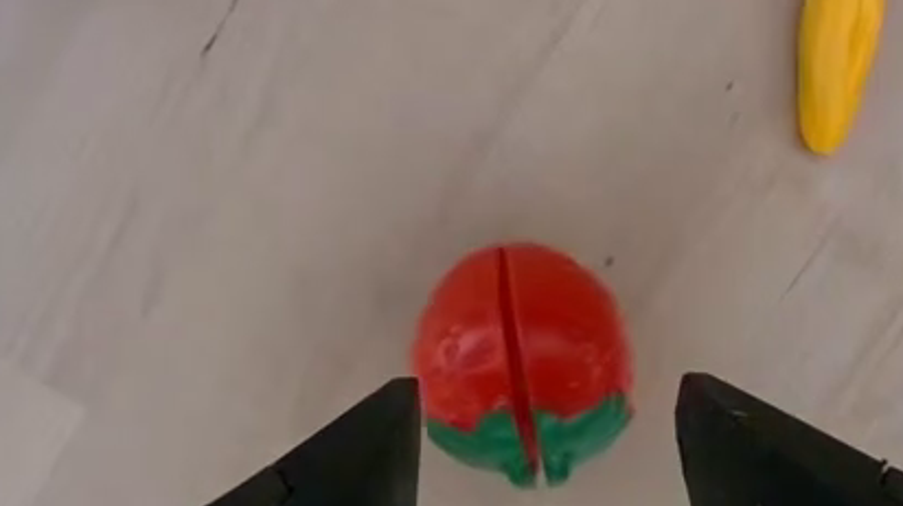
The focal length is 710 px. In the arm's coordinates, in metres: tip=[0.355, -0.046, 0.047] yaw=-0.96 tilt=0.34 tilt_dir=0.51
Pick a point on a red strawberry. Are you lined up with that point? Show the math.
Red strawberry: at (524, 362)
Spot straight below the gripper: (528, 399)
Offset right in the image ≈ 0.000 m
Offset up in the image ≈ 0.006 m
Image right, in the arm's axes = (cos(yaw), sin(yaw)) = (cos(-0.96), sin(-0.96)) = (0.574, -0.819)
Image up, in the arm's axes = (-sin(yaw), cos(yaw)) = (0.819, 0.574)
Move = offset right × image right + offset up × image up = 0.000 × (0.574, -0.819) + 0.006 × (0.819, 0.574) = (0.005, 0.003) m
New position = tip + move = (0.355, -0.046) + (0.005, 0.003) = (0.360, -0.043) m
Length of the move = √(0.005² + 0.003²) = 0.006 m
Lined up (within 0.02 m)? 0.006 < 0.02, so yes
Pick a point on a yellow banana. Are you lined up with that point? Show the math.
Yellow banana: at (847, 12)
Spot straight below the gripper: (528, 399)
Offset right in the image ≈ 0.069 m
Offset up in the image ≈ 0.075 m
Image right, in the arm's axes = (cos(yaw), sin(yaw)) = (cos(-0.96), sin(-0.96)) = (0.574, -0.819)
Image up, in the arm's axes = (-sin(yaw), cos(yaw)) = (0.819, 0.574)
Move = offset right × image right + offset up × image up = 0.069 × (0.574, -0.819) + 0.075 × (0.819, 0.574) = (0.101, -0.013) m
New position = tip + move = (0.355, -0.046) + (0.101, -0.013) = (0.456, -0.059) m
Length of the move = √(0.101² + (-0.013)²) = 0.102 m
Lined up (within 0.02 m)? 0.102 ≥ 0.02, so no
